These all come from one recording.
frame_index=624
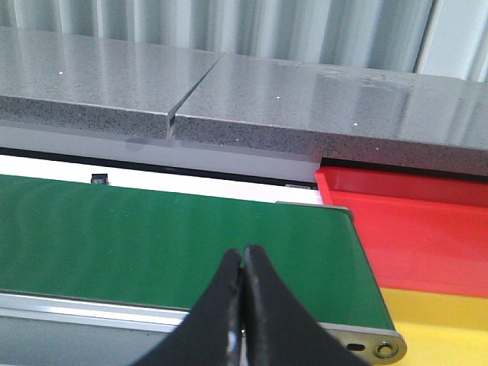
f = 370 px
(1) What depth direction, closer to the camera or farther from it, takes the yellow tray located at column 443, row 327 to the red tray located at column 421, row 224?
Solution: Farther.
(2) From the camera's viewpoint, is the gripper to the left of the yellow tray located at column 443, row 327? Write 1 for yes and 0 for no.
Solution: 1
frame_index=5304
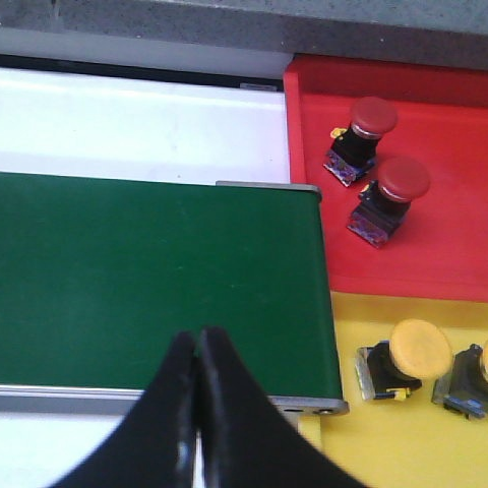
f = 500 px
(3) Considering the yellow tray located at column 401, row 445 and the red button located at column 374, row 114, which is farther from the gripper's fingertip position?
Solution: The red button.
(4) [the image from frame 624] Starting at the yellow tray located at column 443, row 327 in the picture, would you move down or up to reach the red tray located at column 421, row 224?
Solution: Up.
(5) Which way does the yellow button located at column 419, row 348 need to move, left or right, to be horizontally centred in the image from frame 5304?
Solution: Left.
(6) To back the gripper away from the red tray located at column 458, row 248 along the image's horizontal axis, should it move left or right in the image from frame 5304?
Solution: Left.
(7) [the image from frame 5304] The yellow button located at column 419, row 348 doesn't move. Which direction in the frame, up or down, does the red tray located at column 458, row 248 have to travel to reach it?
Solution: Down.
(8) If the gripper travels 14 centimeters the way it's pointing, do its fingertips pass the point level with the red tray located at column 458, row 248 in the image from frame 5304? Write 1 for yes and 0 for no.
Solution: 0
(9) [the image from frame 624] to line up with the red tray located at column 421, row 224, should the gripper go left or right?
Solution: Right.
